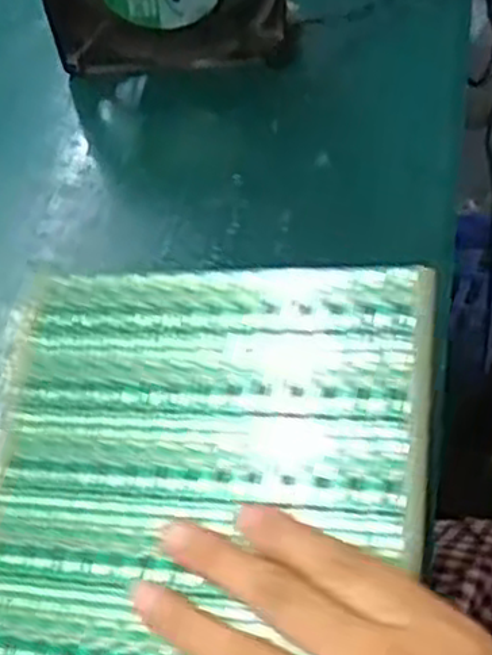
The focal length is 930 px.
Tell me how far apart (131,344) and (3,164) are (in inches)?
6.07

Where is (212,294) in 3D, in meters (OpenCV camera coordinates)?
(-0.013, -0.013, 0.366)

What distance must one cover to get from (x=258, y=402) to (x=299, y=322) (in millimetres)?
34

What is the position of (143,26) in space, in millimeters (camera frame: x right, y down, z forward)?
(-52, -153, 467)

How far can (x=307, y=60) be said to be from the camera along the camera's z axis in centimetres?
48.7

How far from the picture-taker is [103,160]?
471mm

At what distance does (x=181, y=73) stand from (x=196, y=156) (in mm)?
56

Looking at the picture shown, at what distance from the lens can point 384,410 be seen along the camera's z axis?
12.94 inches

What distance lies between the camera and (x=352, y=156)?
0.471 metres

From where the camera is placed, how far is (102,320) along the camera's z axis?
37.6 cm

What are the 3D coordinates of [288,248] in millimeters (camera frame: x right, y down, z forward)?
(19, -37, 435)

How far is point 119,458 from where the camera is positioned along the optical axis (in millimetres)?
350

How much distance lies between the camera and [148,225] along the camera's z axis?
0.447 metres

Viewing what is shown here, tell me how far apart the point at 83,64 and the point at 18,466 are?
0.232m

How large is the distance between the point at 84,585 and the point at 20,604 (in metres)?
0.026

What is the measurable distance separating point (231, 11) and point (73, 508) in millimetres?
288

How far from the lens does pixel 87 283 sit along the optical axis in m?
0.385

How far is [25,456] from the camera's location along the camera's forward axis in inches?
14.21
